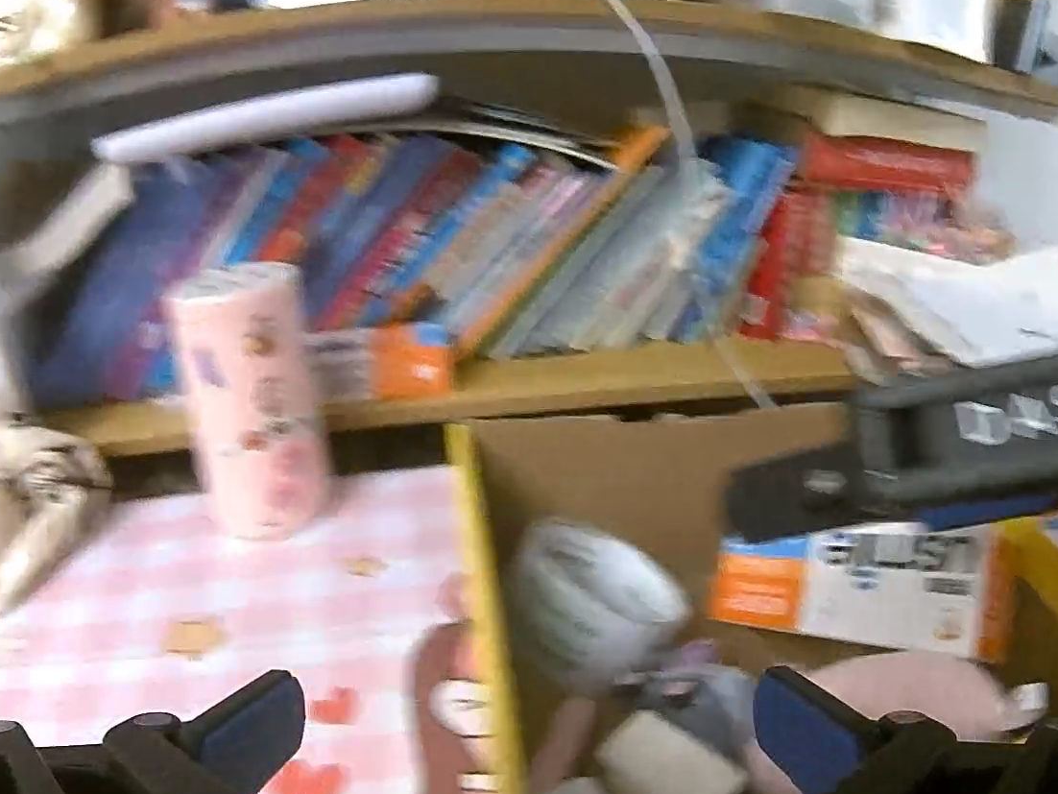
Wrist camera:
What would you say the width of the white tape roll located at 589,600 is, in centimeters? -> 7cm
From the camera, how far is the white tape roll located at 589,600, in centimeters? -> 30cm
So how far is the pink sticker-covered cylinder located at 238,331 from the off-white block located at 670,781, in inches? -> 13in
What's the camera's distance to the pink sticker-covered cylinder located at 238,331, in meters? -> 0.37m
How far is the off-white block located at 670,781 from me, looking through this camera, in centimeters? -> 25cm
